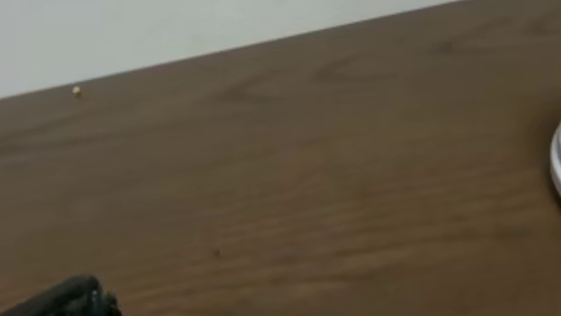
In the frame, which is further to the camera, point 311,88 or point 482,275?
point 311,88

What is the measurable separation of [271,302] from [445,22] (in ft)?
1.18

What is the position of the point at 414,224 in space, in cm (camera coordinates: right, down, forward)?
(8.1, 4.0, 35.0)

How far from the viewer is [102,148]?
0.51 m

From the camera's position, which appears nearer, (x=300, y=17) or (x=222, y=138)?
(x=222, y=138)

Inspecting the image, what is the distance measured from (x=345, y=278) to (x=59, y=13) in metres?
0.41

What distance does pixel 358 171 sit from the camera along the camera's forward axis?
1.332 feet

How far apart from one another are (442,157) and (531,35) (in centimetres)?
19.9

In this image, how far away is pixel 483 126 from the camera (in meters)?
0.41

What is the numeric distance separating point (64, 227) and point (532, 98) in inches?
13.63

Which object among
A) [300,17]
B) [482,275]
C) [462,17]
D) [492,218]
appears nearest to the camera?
[482,275]

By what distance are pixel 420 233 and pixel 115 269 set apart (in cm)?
18.5

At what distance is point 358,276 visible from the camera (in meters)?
0.33

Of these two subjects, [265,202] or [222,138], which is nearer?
[265,202]

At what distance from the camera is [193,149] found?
1.579 ft

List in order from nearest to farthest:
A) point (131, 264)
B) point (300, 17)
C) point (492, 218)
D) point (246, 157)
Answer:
1. point (492, 218)
2. point (131, 264)
3. point (246, 157)
4. point (300, 17)

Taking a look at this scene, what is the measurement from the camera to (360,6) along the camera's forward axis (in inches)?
23.63

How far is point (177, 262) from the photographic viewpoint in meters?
0.38

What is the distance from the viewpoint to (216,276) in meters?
0.36

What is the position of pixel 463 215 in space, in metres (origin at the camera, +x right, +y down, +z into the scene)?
(0.110, 0.035, 0.346)

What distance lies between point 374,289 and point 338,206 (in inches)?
2.99

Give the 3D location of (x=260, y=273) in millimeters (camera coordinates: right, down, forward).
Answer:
(-9, 65, 353)

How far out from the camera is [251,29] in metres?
0.61
